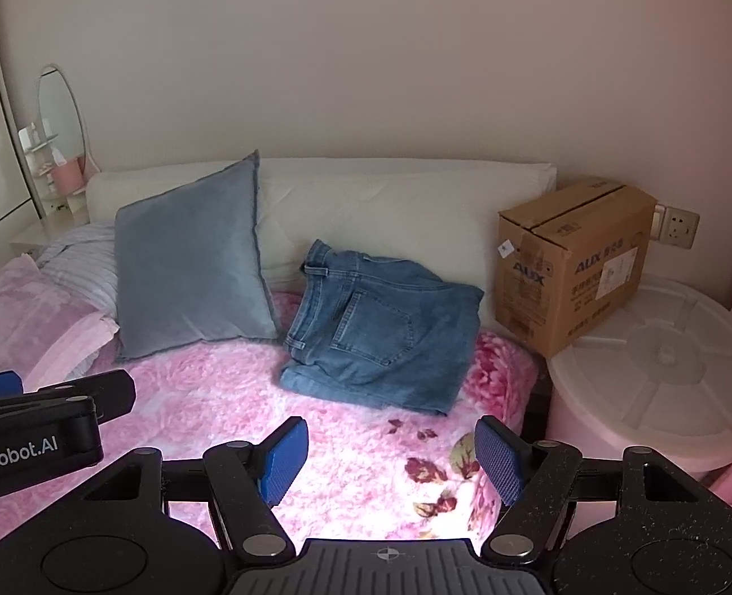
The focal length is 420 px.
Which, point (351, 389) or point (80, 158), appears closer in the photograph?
point (351, 389)

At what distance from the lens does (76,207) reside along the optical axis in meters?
1.57

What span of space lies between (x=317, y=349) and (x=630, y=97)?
2.820ft

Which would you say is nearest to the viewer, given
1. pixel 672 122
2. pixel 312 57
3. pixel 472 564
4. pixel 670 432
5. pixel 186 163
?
pixel 472 564

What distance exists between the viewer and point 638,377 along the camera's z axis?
67.9 centimetres

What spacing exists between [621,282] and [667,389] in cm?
24.8

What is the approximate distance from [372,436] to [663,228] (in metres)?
0.82

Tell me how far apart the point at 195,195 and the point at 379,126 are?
47.0 centimetres

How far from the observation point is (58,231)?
155.0 cm

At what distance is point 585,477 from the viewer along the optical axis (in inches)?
3.04

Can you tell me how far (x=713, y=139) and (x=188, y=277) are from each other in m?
1.22

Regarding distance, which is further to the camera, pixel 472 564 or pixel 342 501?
pixel 342 501

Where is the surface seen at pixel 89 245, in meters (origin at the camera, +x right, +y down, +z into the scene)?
(-0.869, -0.176, 1.115)

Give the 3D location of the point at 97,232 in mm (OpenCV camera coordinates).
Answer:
(-895, -231, 1190)

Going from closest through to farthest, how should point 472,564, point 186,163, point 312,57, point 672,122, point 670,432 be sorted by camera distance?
point 472,564 → point 670,432 → point 672,122 → point 312,57 → point 186,163

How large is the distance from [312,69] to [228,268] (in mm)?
544

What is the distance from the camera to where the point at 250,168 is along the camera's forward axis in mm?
962

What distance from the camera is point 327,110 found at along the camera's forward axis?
100.2cm

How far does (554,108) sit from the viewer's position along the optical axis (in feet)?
2.61

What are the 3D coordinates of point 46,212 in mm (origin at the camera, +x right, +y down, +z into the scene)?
(-1676, -474, 1708)

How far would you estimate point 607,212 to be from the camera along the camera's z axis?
682mm

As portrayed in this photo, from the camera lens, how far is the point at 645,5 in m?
0.58

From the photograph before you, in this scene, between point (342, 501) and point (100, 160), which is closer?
point (342, 501)
